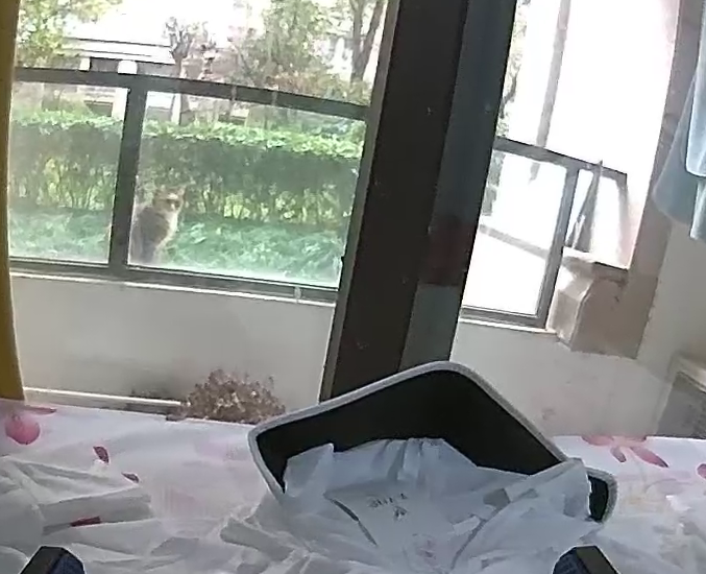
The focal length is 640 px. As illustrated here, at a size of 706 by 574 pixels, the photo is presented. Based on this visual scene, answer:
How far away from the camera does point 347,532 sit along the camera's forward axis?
15.43 inches

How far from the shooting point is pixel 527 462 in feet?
1.491

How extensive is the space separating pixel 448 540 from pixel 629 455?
29.7cm

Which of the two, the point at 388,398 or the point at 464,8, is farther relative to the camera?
the point at 464,8

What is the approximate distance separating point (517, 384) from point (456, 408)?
1772 millimetres

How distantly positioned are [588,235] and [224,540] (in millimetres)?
2093

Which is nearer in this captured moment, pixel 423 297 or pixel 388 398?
pixel 388 398

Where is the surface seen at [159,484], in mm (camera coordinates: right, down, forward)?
(-135, 136, 420)

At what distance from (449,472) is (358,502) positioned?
88 millimetres

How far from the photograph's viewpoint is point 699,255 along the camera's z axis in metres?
2.121

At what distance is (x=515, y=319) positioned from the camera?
7.262 feet

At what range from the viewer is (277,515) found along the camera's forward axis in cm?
39.1

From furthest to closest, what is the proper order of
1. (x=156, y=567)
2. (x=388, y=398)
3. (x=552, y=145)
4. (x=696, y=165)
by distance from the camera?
(x=552, y=145)
(x=696, y=165)
(x=388, y=398)
(x=156, y=567)

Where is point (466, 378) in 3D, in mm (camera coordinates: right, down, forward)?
(85, 67, 474)

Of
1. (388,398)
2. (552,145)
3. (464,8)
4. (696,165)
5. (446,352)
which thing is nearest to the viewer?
(388,398)

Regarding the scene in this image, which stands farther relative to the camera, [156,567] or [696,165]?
[696,165]

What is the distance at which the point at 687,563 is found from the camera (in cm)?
40.4

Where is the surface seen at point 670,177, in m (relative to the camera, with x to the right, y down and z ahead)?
(0.869, -0.322, 1.610)

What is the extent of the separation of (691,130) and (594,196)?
680mm

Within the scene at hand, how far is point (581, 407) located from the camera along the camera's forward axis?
2.225 meters

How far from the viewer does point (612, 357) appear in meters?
2.199

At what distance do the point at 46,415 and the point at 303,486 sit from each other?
22.7cm

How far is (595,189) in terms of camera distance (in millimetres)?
2183
